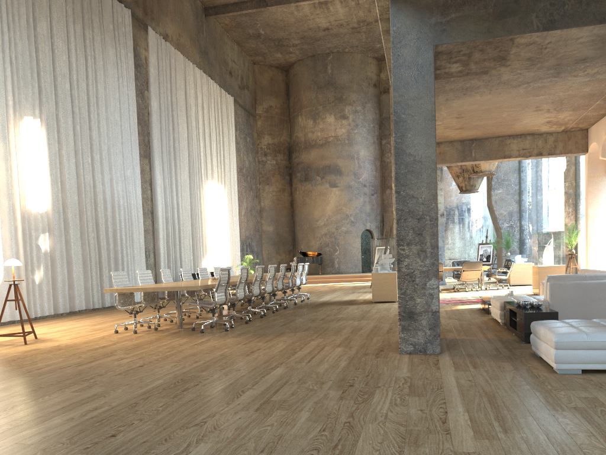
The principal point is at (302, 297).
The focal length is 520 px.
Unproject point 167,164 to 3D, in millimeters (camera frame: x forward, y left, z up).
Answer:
(17436, 4553, 4451)

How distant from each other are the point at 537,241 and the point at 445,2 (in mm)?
57242

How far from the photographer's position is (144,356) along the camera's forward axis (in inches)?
246

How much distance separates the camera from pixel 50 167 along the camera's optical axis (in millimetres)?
11852

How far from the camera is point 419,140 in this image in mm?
5547

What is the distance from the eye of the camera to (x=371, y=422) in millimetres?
3405

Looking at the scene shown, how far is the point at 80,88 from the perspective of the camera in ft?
42.7

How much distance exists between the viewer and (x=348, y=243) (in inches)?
1064

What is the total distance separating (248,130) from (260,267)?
18116 mm

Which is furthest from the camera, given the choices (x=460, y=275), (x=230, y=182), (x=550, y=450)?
(x=230, y=182)

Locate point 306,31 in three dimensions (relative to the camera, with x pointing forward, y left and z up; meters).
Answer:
(23.86, -0.18, 12.20)

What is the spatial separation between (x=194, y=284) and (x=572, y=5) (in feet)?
20.8

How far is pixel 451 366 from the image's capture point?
5015 millimetres

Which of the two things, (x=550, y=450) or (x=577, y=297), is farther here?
(x=577, y=297)

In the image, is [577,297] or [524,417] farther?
[577,297]

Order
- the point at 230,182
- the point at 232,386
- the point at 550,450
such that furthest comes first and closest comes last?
the point at 230,182, the point at 232,386, the point at 550,450

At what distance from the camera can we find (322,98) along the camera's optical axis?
26664 mm

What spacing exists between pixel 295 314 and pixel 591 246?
7.34 meters

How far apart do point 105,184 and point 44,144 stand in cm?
229

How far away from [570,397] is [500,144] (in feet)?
33.3

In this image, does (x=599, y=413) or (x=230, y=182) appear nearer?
(x=599, y=413)

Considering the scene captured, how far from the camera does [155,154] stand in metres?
16.7

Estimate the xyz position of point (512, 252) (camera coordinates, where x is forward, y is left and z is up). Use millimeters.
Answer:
(18662, -7528, 1621)
